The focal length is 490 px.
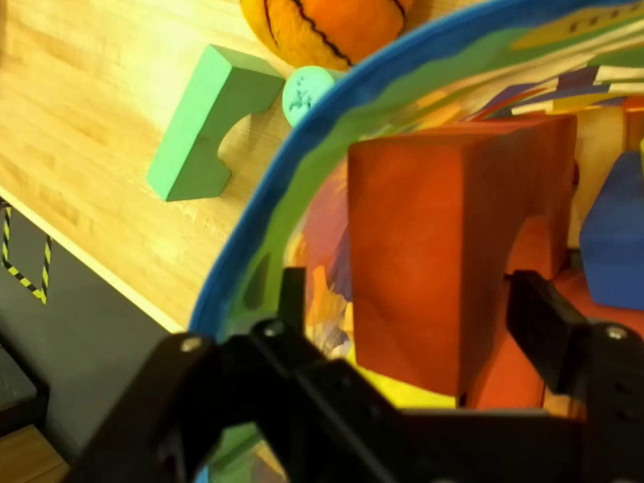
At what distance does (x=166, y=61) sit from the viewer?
1.827 feet

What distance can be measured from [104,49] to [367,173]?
59.3 centimetres

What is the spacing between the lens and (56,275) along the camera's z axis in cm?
236.5

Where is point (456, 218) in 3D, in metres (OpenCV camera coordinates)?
(0.036, -0.006, 0.133)

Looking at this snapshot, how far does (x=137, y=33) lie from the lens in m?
0.577

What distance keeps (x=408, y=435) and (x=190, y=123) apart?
0.411m

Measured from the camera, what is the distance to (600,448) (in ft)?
0.247

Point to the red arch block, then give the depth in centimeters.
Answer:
[408, 262], 14.3 centimeters

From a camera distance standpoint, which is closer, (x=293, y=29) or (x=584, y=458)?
(x=584, y=458)

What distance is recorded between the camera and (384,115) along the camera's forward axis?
129mm

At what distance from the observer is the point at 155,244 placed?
1.983 ft

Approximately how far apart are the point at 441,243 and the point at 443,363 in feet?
0.122

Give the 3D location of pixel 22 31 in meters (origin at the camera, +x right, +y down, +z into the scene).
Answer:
(-0.433, -0.303, 0.711)

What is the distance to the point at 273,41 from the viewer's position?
370 mm

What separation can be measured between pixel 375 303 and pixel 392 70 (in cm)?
7.3

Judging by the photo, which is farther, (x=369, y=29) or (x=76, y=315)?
(x=76, y=315)

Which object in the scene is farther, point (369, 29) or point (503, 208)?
point (369, 29)

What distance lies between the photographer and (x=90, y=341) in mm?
2310
